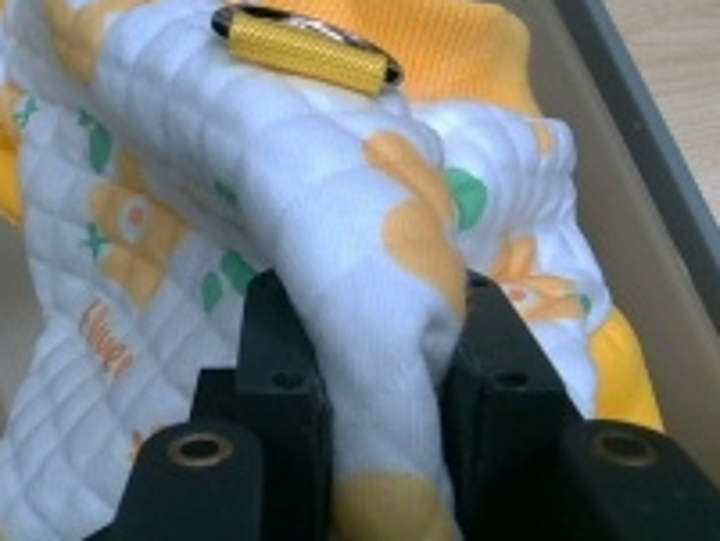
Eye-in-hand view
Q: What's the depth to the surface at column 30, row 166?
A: From the viewpoint of this photo, the surface at column 30, row 166 is 0.155 meters away.
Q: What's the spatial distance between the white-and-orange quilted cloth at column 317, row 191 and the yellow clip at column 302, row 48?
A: The estimated distance from the yellow clip at column 302, row 48 to the white-and-orange quilted cloth at column 317, row 191 is 0.018 meters.
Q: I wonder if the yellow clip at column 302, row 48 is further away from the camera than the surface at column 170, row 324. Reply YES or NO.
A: NO.
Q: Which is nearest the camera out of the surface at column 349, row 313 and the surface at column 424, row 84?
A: Of the surface at column 349, row 313 and the surface at column 424, row 84, the camera is closer to the surface at column 349, row 313.
